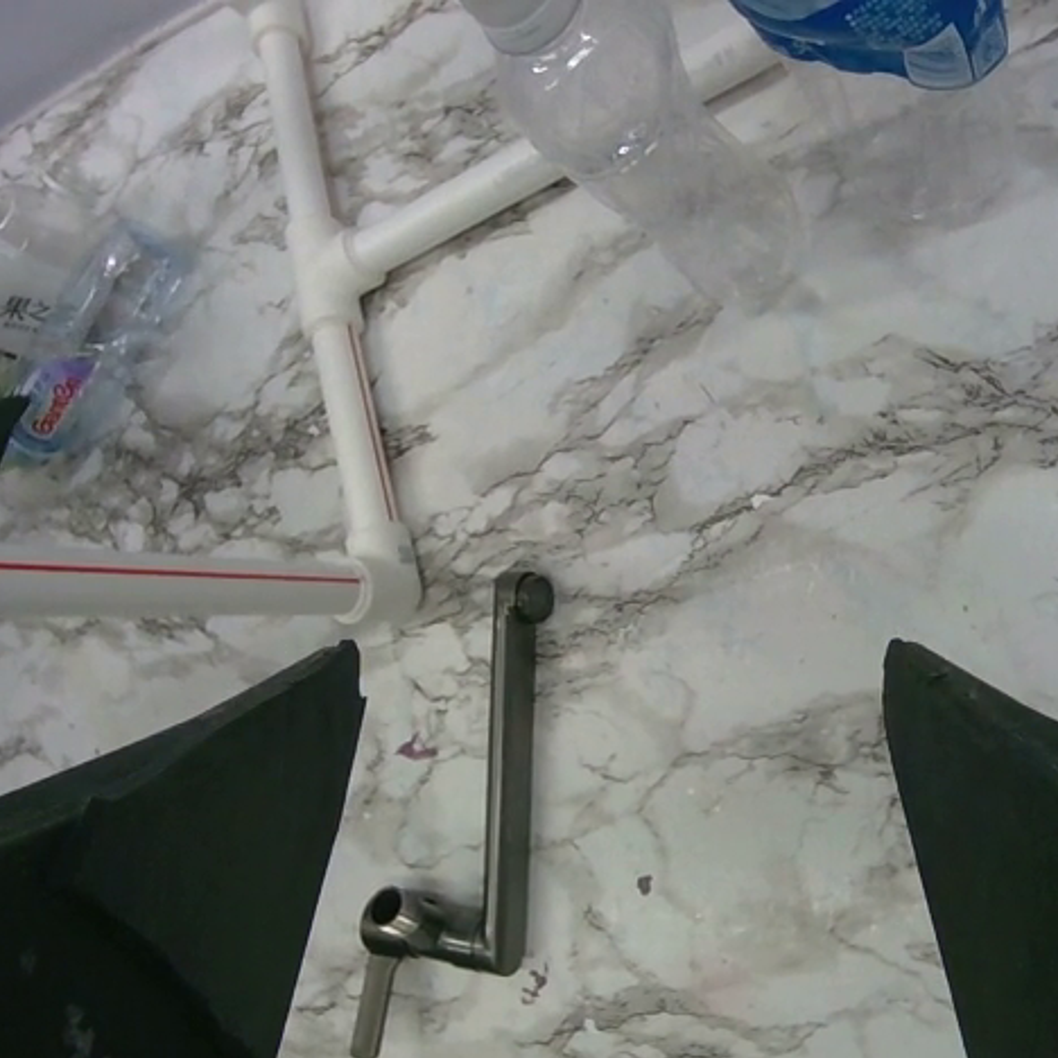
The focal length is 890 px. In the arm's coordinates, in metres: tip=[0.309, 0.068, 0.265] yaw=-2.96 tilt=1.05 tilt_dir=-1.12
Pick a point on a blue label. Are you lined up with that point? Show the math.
Blue label: pixel (930, 44)
Where the gripper would land, going straight down: (900, 657)
Offset right in the picture: about 0.044 m
Offset up in the picture: about 0.178 m
Picture right, in the arm's axes = (cos(yaw), sin(yaw)) = (cos(-2.96), sin(-2.96)) = (-0.984, -0.181)
Picture up, in the arm's axes = (-sin(yaw), cos(yaw)) = (0.181, -0.984)
Move = offset right * picture right + offset up * picture up = 0.044 * (-0.984, -0.181) + 0.178 * (0.181, -0.984) = (-0.011, -0.183) m
Target = tip + move = (0.309, 0.068) + (-0.011, -0.183) = (0.298, -0.115) m
Length of the move = sqrt((-0.011)^2 + (-0.183)^2) = 0.183 m
Lined up (within 0.02 m)? 0.183 >= 0.02, so no
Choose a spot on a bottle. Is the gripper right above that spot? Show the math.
Bottle: pixel (593, 84)
Where the gripper would land, going straight down: (900, 657)
Offset right in the picture: about -0.048 m
Offset up in the picture: about 0.169 m
Picture right, in the arm's axes = (cos(yaw), sin(yaw)) = (cos(-2.96), sin(-2.96)) = (-0.984, -0.181)
Picture up, in the arm's axes = (-sin(yaw), cos(yaw)) = (0.181, -0.984)
Move = offset right * picture right + offset up * picture up = -0.048 * (-0.984, -0.181) + 0.169 * (0.181, -0.984) = (0.078, -0.158) m
Target = tip + move = (0.309, 0.068) + (0.078, -0.158) = (0.387, -0.090) m
Length of the move = sqrt(0.078^2 + (-0.158)^2) = 0.176 m
Lined up (within 0.02 m)? 0.176 >= 0.02, so no
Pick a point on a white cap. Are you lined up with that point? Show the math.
White cap: pixel (527, 35)
Where the gripper would land, going straight down: (900, 657)
Offset right in the picture: about -0.054 m
Offset up in the picture: about 0.171 m
Picture right, in the arm's axes = (cos(yaw), sin(yaw)) = (cos(-2.96), sin(-2.96)) = (-0.984, -0.181)
Picture up, in the arm's axes = (-sin(yaw), cos(yaw)) = (0.181, -0.984)
Move = offset right * picture right + offset up * picture up = -0.054 * (-0.984, -0.181) + 0.171 * (0.181, -0.984) = (0.084, -0.158) m
Target = tip + move = (0.309, 0.068) + (0.084, -0.158) = (0.393, -0.090) m
Length of the move = sqrt(0.084^2 + (-0.158)^2) = 0.179 m
Lined up (within 0.02 m)? 0.179 >= 0.02, so no
